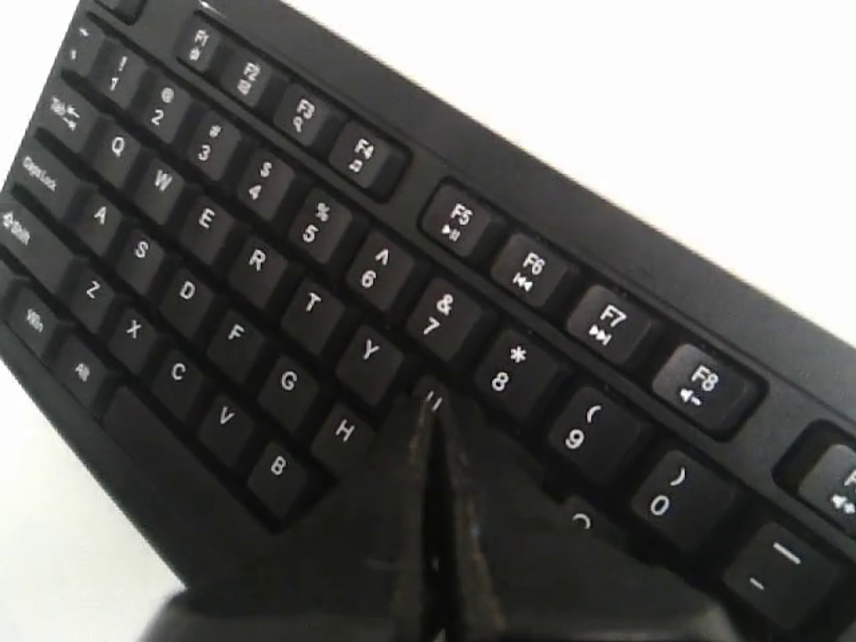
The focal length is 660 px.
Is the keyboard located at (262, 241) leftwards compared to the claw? yes
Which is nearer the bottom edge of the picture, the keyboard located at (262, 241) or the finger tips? The finger tips are nearer the bottom of the picture than the keyboard located at (262, 241).
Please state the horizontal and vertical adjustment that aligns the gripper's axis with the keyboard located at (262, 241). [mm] The gripper should go 42 mm left and 29 mm up.
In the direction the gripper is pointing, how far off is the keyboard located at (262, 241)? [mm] Close to 58 mm.
